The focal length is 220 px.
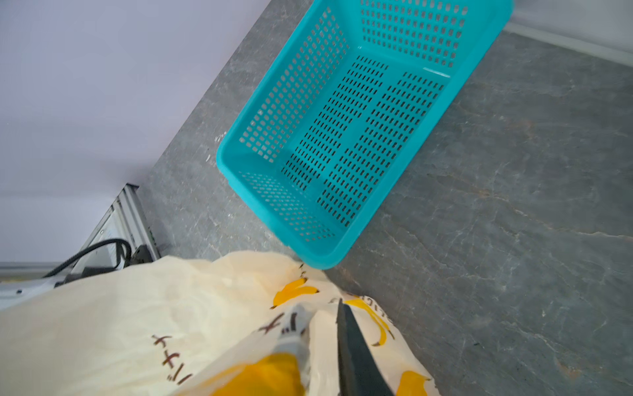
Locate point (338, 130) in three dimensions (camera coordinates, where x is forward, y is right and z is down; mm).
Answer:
(396, 32, -100)

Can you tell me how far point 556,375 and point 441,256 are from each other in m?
0.141

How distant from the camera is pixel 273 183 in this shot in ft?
1.269

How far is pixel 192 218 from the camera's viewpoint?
19.81 inches

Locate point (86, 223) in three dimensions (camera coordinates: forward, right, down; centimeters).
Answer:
(63.9, -67.3, 8.9)

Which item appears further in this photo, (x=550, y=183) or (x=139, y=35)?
(x=139, y=35)

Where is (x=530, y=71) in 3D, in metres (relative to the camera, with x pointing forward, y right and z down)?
(0.299, 0.284, -0.151)

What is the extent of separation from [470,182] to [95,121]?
2.525 feet

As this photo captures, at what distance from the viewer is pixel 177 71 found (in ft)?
1.833

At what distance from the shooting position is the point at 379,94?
38.0cm

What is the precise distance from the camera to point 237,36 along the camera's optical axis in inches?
23.72

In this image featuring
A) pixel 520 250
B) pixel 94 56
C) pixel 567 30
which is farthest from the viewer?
pixel 94 56

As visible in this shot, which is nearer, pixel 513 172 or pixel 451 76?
pixel 513 172

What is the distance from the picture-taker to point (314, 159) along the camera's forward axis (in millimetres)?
406

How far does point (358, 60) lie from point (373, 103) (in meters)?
0.096

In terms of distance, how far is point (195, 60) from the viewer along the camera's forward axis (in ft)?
1.880

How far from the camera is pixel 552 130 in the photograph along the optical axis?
0.274 metres

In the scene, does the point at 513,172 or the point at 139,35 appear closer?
the point at 513,172

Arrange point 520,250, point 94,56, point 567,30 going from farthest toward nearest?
point 94,56 → point 567,30 → point 520,250

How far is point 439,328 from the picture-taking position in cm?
27.3

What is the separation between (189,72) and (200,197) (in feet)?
1.043

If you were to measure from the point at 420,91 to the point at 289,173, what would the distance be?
0.834 feet

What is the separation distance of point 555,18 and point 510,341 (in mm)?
391
